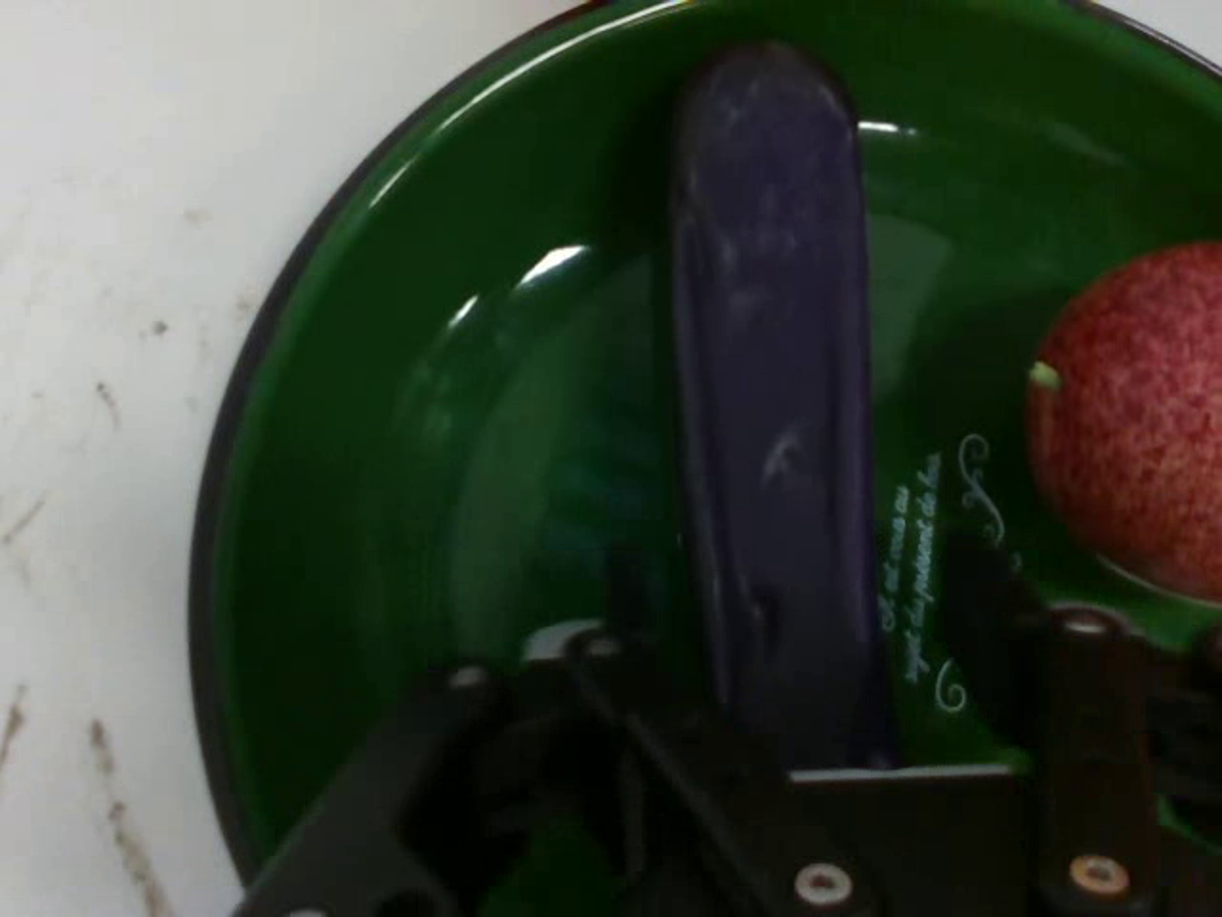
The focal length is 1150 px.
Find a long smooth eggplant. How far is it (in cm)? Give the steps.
Location: (772, 383)
Endpoints: (681, 411), (869, 403)
Size in the image = sqrt((869 - 681)^2 + (411 - 403)^2) = 188 px
Real size: about 3.0 cm
Distance from the camera = focal length * real size / size in the image = 1150 * 3.0 / 188 = 18.4 cm
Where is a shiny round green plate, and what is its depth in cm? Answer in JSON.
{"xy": [382, 480], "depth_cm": 21.7}
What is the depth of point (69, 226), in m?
0.237
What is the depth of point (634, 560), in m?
0.222
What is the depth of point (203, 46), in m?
0.247
